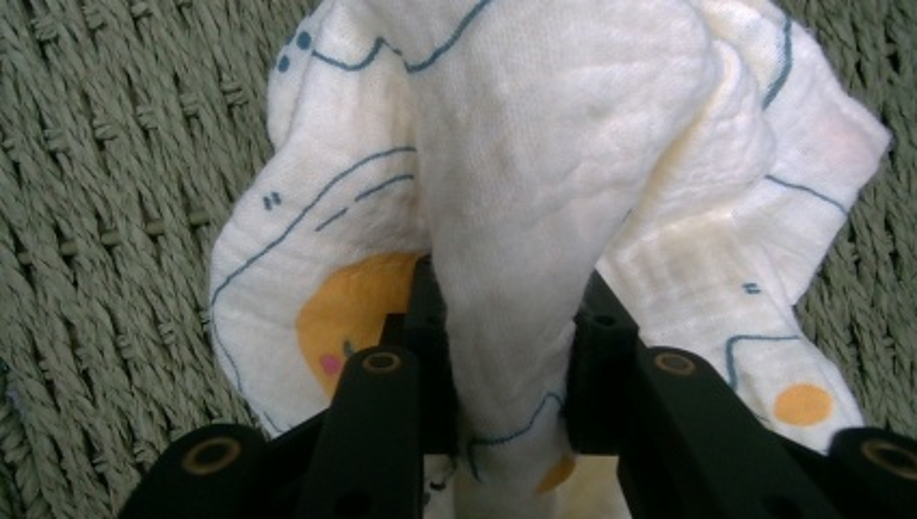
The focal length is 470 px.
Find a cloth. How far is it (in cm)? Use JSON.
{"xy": [543, 139], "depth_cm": 6.9}
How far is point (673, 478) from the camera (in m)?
0.06
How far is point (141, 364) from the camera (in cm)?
11.4
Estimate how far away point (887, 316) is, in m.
0.12
